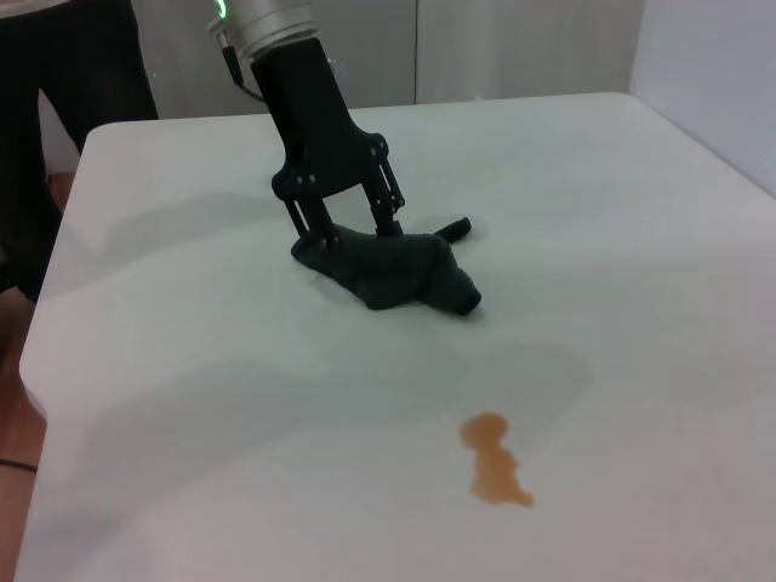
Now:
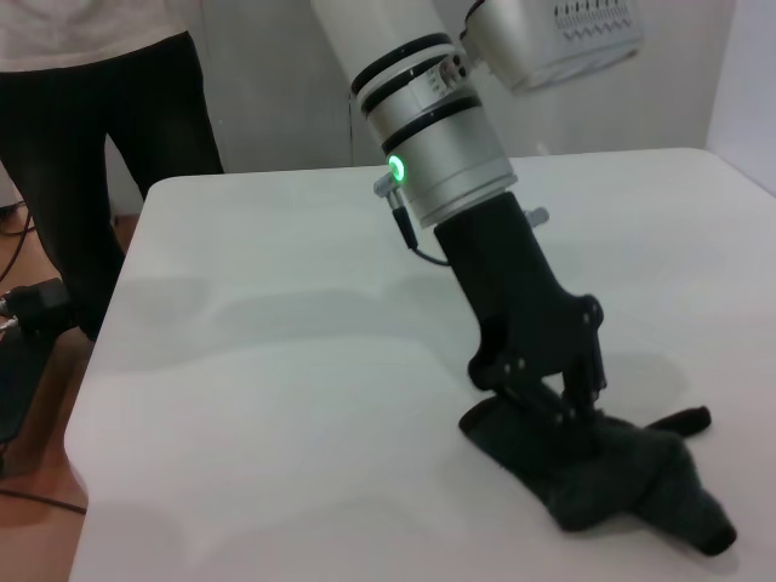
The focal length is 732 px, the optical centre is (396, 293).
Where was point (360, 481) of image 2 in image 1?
[304, 392]
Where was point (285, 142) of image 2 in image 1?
[224, 96]
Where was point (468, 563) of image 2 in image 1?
[403, 455]
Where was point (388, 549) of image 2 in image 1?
[330, 447]
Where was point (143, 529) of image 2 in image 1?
[99, 440]
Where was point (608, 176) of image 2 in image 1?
[536, 118]
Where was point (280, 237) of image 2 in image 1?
[221, 178]
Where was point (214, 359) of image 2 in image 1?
[160, 291]
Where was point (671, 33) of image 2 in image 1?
out of view
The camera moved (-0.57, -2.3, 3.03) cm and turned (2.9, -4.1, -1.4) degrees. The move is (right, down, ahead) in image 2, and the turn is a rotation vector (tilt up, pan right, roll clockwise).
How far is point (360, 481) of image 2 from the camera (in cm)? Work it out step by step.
In image 1: (304, 392)
Lens distortion: small
With the camera's turn undone = (304, 392) rotated by (-2.9, 4.1, 1.4) degrees = (353, 428)
Disparity in y = 428 - 481 = -53 px
Pixels from centre = 428 - 293 = 135 px
Depth = (focal length × move down - pixels from centre × move ahead) / disparity = (732 × (-2.3) - 135 × 3.03) / (-53) = (-1683.6 - 409.05) / (-53) = -2092.65 / (-53) = 39.5 cm
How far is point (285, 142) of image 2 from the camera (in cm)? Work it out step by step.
In image 1: (224, 96)
Lens distortion: small
With the camera's turn undone = (224, 96) rotated by (-2.9, 4.1, 1.4) degrees = (284, 134)
Disparity in y = 134 - 142 = -8 px, too small to triangulate
Depth ≈ 169.5 cm
